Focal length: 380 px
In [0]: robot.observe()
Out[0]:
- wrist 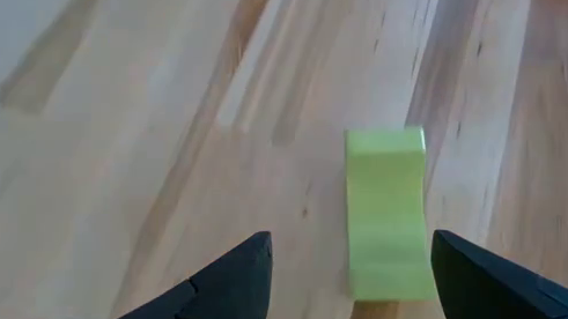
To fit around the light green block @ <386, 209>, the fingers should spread 0.029 m.
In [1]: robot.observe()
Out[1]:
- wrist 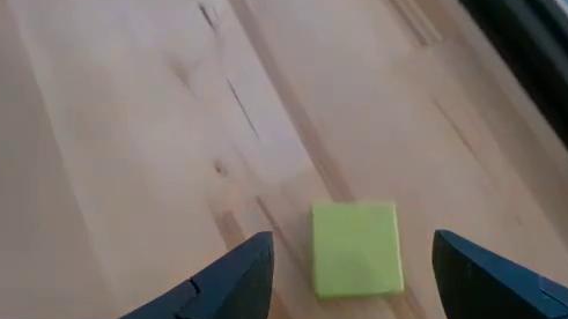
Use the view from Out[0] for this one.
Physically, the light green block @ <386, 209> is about 0.061 m in length.
